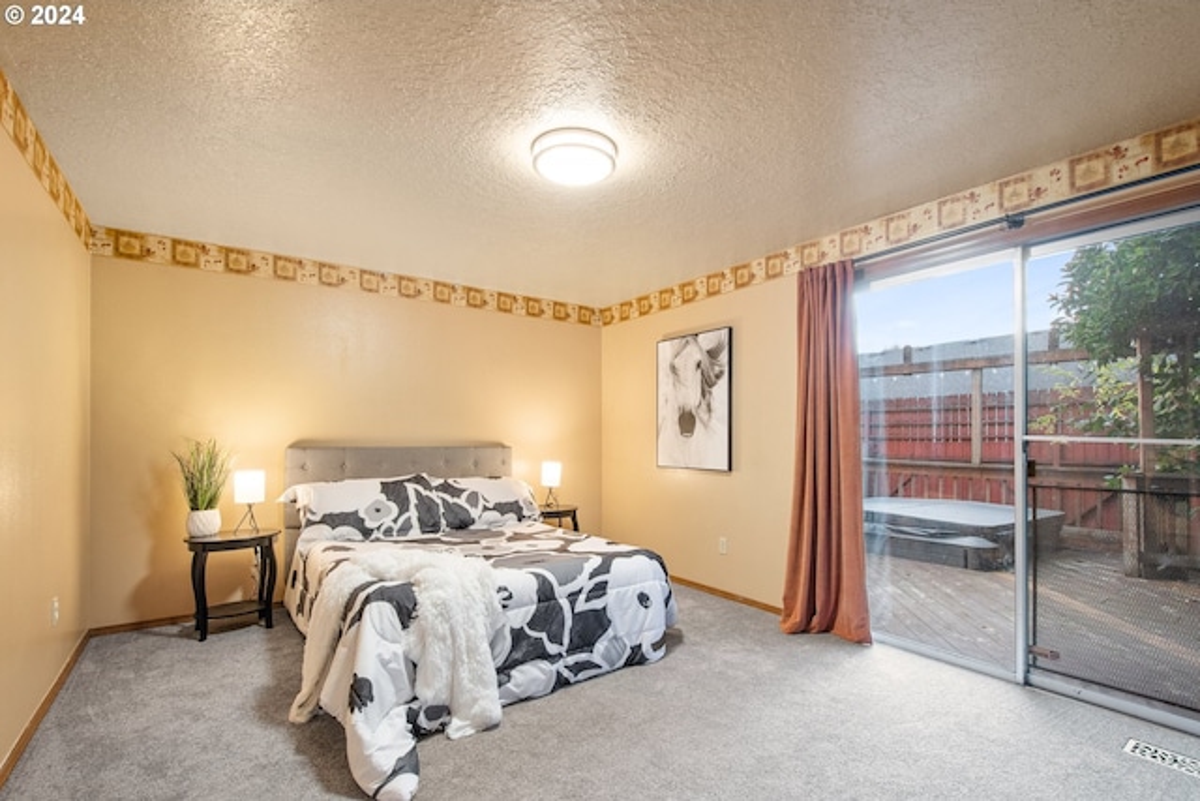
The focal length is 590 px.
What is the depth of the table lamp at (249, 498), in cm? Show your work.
Opposite edges: (248, 469), (248, 531)
Physical size ≈ 38.3 cm
Apparent size = 531 − 469 = 62 px
Distance = focal length × physical size / apparent size = 590 × 38.3 / 62 = 364.5 cm
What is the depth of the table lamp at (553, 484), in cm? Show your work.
Opposite edges: (552, 460), (550, 507)
Physical size ≈ 39.8 cm
Apparent size = √((552 − 550)² + (507 − 460)²) = 47 px
Distance = focal length × physical size / apparent size = 590 × 39.8 / 47 = 499.6 cm
